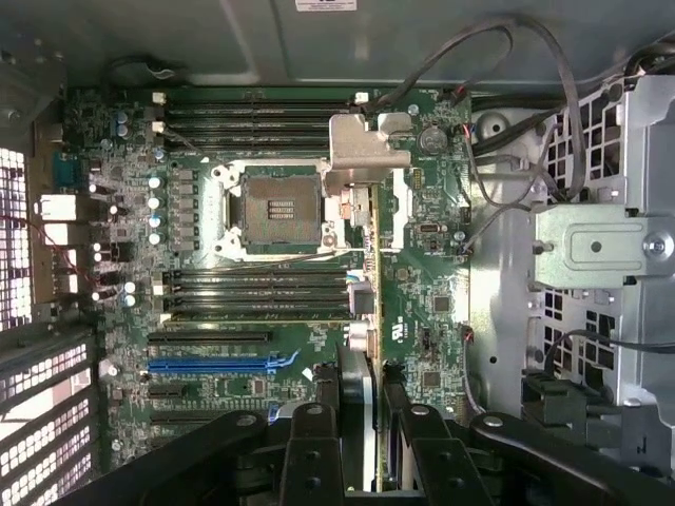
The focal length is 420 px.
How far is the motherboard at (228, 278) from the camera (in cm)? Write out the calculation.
Actual size ~ 29.9 cm
Endpoints: (59, 278), (467, 278)
Size in the image = 467 - 59 = 408 px
Distance from the camera = focal length * actual size / size in the image = 420 * 29.9 / 408 = 30.8 cm
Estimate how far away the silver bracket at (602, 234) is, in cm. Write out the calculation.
Actual size ~ 4.8 cm
Endpoints: (602, 205), (602, 288)
Size in the image = 288 - 205 = 83 px
Distance from the camera = focal length * actual size / size in the image = 420 * 4.8 / 83 = 24.3 cm
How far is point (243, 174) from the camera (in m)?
0.31
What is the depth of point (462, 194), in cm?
31.4
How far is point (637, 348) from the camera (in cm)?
23.7
